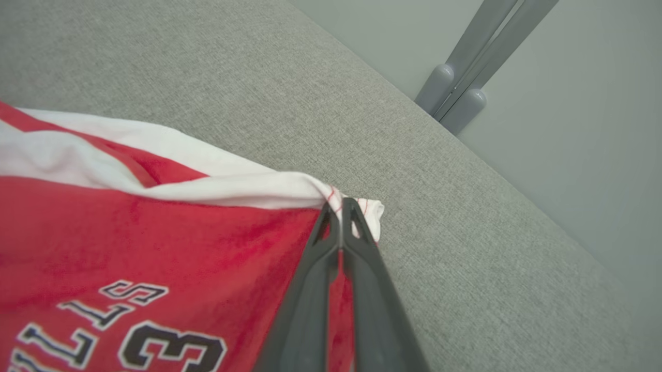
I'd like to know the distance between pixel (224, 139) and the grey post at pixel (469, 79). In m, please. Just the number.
0.401

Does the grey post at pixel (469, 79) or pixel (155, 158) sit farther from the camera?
grey post at pixel (469, 79)

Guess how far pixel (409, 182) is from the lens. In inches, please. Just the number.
7.2

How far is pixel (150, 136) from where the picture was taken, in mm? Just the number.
142

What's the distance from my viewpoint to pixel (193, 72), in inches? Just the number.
6.9

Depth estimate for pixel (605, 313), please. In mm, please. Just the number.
178

